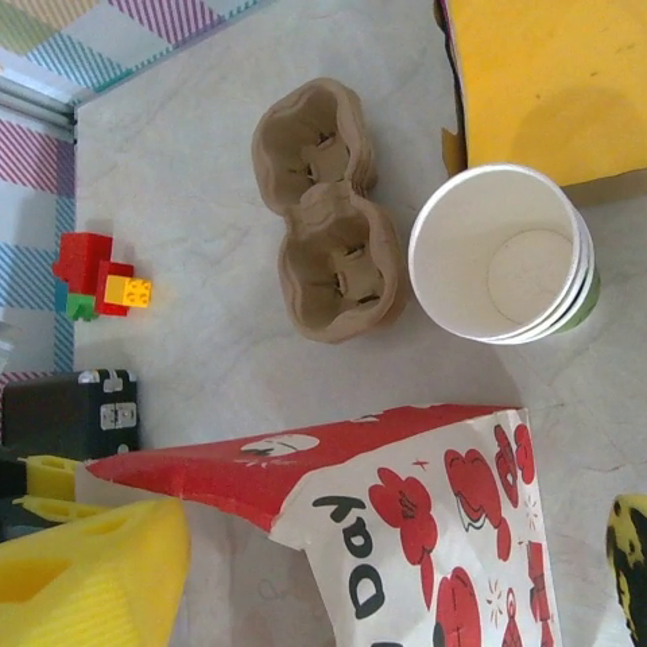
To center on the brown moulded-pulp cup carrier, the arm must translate left.
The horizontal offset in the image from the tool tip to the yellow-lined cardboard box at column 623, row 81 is 15 centimeters right.
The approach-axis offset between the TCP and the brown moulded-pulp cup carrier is 35 centimeters.
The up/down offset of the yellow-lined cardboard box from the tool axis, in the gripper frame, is 6 centimeters up.
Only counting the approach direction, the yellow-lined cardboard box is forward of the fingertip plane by 30 centimeters.
